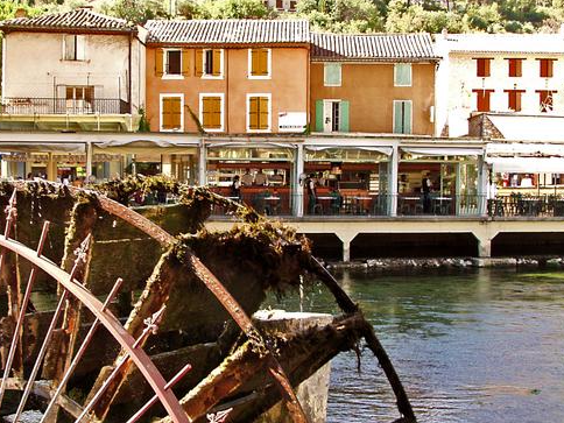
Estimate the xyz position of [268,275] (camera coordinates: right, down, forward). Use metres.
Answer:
(-0.12, 0.55, 9.17)

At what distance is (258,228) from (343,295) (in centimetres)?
110

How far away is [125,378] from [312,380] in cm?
330

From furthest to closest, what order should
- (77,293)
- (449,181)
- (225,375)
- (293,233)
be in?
1. (449,181)
2. (293,233)
3. (225,375)
4. (77,293)

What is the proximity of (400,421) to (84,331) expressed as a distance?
298 centimetres

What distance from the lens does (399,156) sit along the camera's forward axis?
4239cm

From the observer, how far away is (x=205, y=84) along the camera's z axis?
173ft

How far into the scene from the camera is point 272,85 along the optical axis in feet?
174

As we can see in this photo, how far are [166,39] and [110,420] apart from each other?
44777 millimetres

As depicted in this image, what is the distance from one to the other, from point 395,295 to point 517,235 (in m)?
12.9

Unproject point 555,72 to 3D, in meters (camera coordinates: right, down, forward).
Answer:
(15.65, -7.95, 62.22)

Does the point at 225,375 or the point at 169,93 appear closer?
the point at 225,375

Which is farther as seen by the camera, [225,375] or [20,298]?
[20,298]

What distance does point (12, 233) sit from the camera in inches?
356

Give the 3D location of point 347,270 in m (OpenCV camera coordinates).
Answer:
(2.23, 2.02, 36.23)

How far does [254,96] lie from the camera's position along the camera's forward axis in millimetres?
52966

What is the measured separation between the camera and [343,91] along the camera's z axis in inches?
2178

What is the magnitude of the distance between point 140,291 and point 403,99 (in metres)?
45.8

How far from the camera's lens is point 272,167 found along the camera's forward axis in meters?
49.5

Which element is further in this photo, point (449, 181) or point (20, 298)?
point (449, 181)

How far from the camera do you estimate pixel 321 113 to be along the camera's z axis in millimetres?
55074

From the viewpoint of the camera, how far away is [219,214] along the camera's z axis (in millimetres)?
36692

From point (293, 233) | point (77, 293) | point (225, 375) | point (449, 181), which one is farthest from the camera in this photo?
point (449, 181)
